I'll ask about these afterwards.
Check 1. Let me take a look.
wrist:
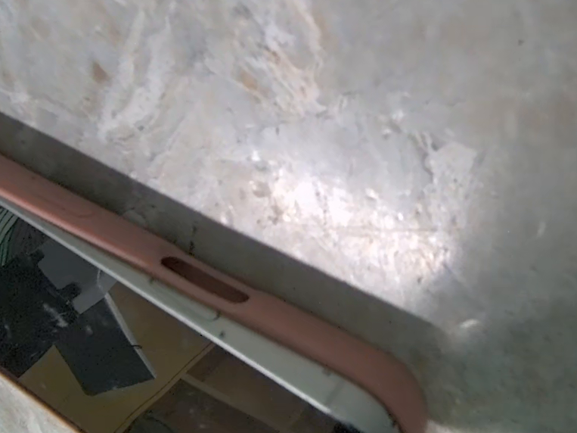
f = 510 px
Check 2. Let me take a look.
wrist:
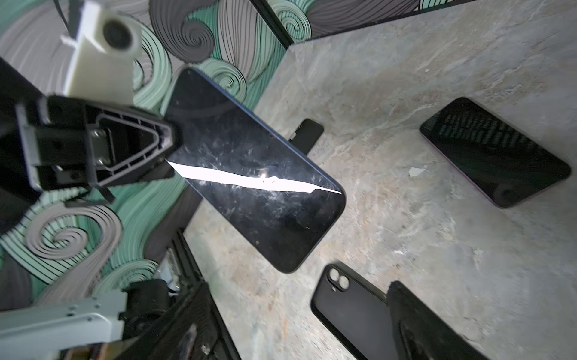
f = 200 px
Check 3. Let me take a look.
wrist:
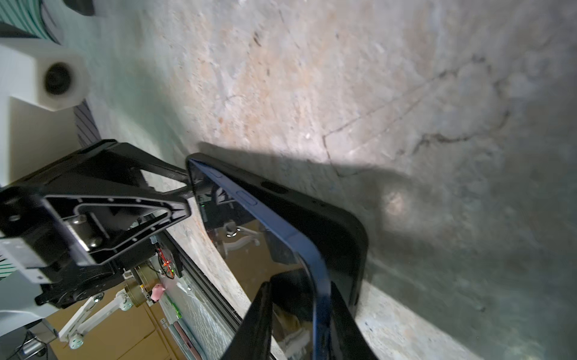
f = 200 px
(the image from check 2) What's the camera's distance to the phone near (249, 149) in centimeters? 13.8 cm.
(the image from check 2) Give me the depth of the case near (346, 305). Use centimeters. 28.6 cm.
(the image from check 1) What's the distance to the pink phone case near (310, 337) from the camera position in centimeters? 10.3 cm.
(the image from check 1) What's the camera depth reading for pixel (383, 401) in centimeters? 9.6 cm.
